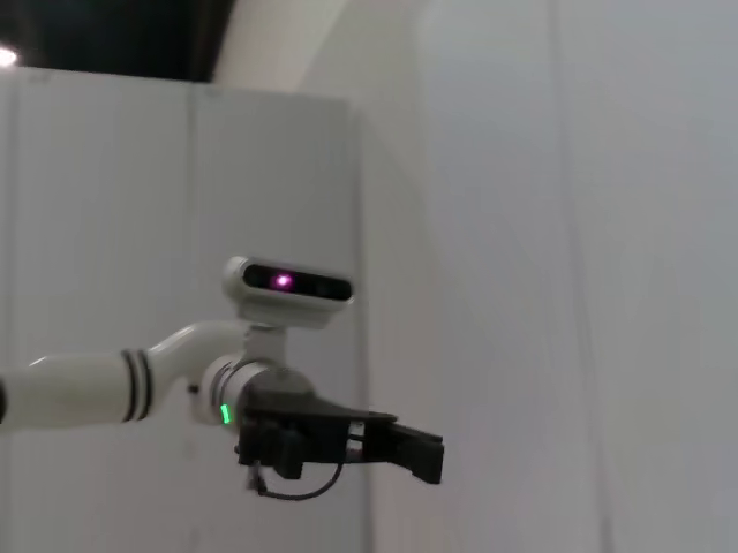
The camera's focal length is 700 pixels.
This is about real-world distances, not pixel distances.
The spot at (345,479) and the spot at (249,513): distance? I get 21 cm.
Quick one: depth of the spot at (620,89)? Depth: 76 cm.
Work out how far the spot at (345,86) is from the camera's viewpoint. Looks like 167 cm.
